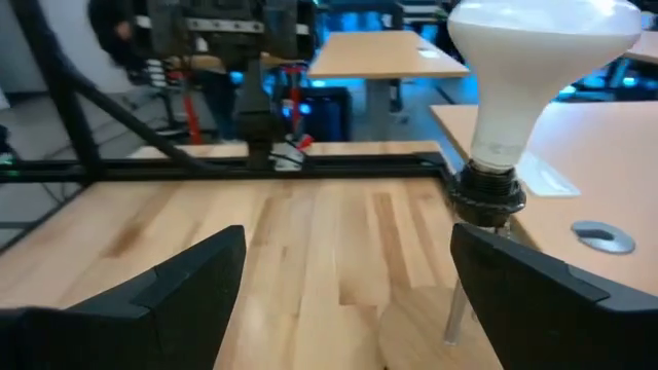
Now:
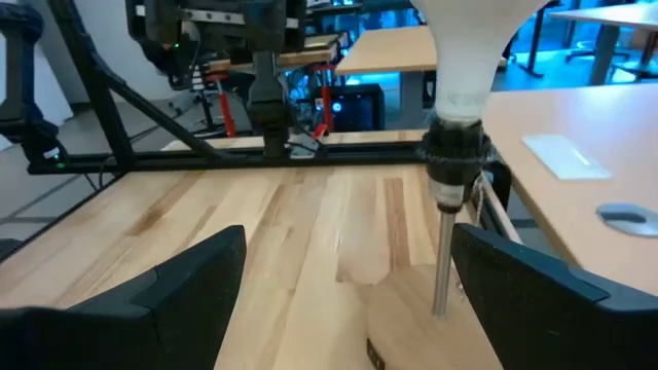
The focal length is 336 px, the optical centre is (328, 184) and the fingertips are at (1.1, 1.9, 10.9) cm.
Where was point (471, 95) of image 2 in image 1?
[513, 146]
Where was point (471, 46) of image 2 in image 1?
[517, 103]
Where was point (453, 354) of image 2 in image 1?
out of view
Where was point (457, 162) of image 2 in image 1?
[489, 207]
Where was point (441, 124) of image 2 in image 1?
[476, 169]
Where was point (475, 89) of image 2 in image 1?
[517, 142]
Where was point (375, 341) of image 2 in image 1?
[393, 368]
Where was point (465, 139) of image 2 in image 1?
[498, 185]
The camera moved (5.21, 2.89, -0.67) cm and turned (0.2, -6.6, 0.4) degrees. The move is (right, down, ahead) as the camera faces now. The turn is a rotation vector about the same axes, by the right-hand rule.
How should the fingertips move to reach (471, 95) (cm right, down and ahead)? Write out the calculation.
Same point in image 1: (513, 146)
Lens distortion: small
Without the rotation = (513, 146) rotated by (-0.2, 6.6, -0.4) degrees = (567, 143)
Parallax in x = 567 - 471 = 96 px
Pixels from centre = 567 - 328 = 239 px
Depth = (focal length * move right - pixels from centre * move ahead) / parallax = (336 * 5.21 - 239 * (-0.67)) / 96 = (1750.56 - (-160.13)) / 96 = 1910.69 / 96 = 19.9 cm
Right of the camera = (x - centre x) * depth / focal length = (471 - 328) * 19.9 / 336 = 8.5 cm
Down from the camera = (y - centre y) * depth / focal length = (95 - 184) * 19.9 / 336 = -5.3 cm
Offset = (right, down, depth) - fingertips = (8.5, -5.3, 19.9) - (1.1, 1.9, 10.9) = (7.4, -7.2, 9.0) cm
Between the fingers? no
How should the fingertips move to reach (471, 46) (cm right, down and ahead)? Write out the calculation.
Same point in image 1: (517, 103)
Lens distortion: small
Without the rotation = (517, 103) rotated by (-0.2, 6.6, -0.4) degrees = (571, 97)
Parallax in x = 571 - 471 = 100 px
Pixels from centre = 571 - 328 = 243 px
Depth = (focal length * move right - pixels from centre * move ahead) / parallax = (336 * 5.21 - 243 * (-0.67)) / 100 = (1750.56 - (-162.81)) / 100 = 1913.37 / 100 = 19.1 cm
Right of the camera = (x - centre x) * depth / focal length = (471 - 328) * 19.1 / 336 = 8.1 cm
Down from the camera = (y - centre y) * depth / focal length = (46 - 184) * 19.1 / 336 = -7.8 cm
Offset = (right, down, depth) - fingertips = (8.1, -7.8, 19.1) - (1.1, 1.9, 10.9) = (7.0, -9.7, 8.2) cm
Between the fingers? no
